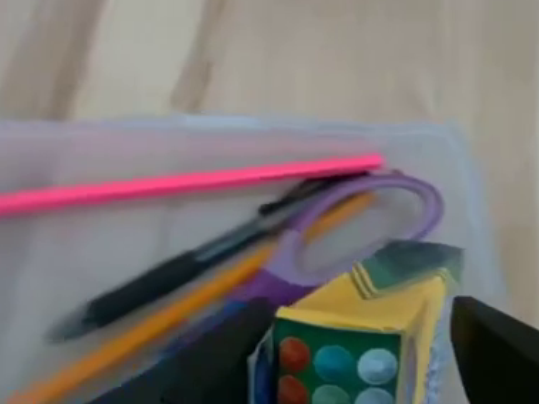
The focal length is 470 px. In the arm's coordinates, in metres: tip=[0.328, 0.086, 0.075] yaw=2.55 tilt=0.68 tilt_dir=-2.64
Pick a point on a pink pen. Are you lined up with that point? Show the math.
Pink pen: pixel (144, 187)
Going straight down, the gripper lands at: (362, 314)
Error right in the image: about -0.052 m
Error up in the image: about 0.051 m
Image right, in the arm's axes = (cos(yaw), sin(yaw)) = (cos(2.55), sin(2.55)) = (-0.830, 0.558)
Image up, in the arm's axes = (-sin(yaw), cos(yaw)) = (-0.558, -0.830)
Move = error right * image right + error up * image up = -0.052 * (-0.830, 0.558) + 0.051 * (-0.558, -0.830) = (0.015, -0.071) m
Target = tip + move = (0.328, 0.086) + (0.015, -0.071) = (0.343, 0.015) m
Length of the move = sqrt(0.015^2 + (-0.071)^2) = 0.073 m
Lined up (within 0.02 m)? 0.073 >= 0.02, so no
